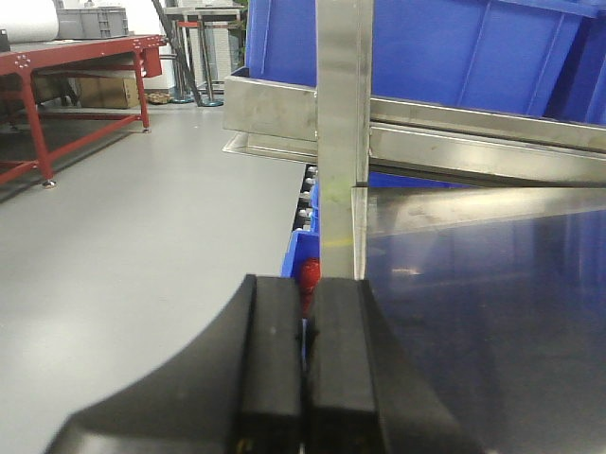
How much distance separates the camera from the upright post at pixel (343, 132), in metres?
0.512
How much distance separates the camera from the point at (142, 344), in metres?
1.475
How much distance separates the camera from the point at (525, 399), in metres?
0.268
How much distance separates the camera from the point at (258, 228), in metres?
2.245
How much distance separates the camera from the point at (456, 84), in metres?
0.677
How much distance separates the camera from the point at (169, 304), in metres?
1.650
